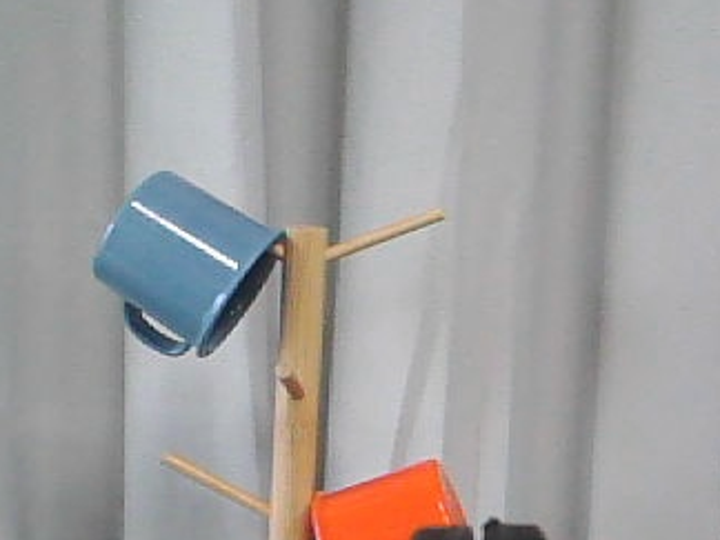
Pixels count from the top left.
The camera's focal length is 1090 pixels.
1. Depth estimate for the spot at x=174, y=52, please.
0.698 m.
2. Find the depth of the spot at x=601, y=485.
0.711 m.
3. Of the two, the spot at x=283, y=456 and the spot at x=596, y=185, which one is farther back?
The spot at x=596, y=185.
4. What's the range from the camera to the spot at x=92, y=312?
0.735 m.
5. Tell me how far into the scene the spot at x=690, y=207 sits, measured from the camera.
0.672 m.
